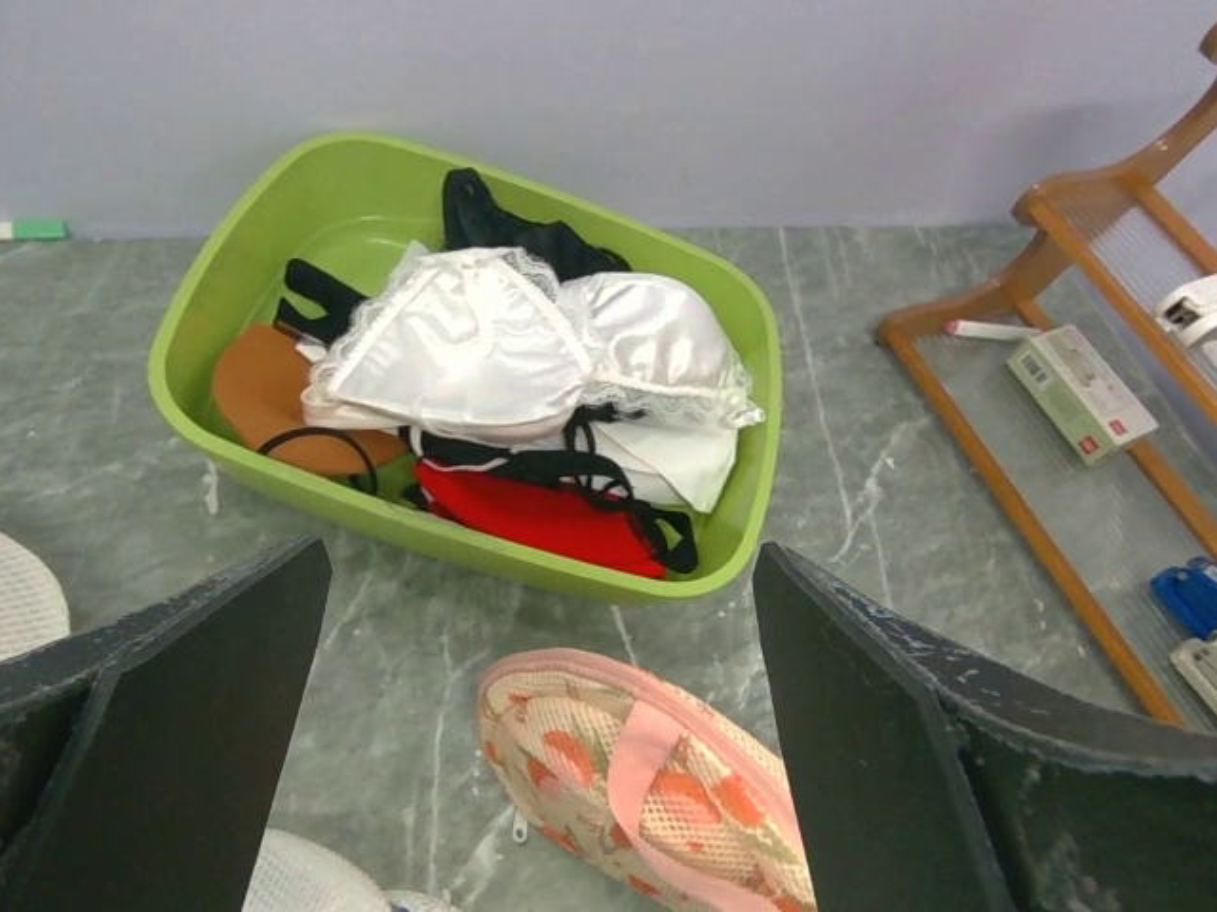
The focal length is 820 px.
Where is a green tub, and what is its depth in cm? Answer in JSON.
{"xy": [335, 209], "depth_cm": 57.2}
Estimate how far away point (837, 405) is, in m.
0.654
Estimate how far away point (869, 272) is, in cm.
75.1
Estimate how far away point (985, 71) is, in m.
0.671
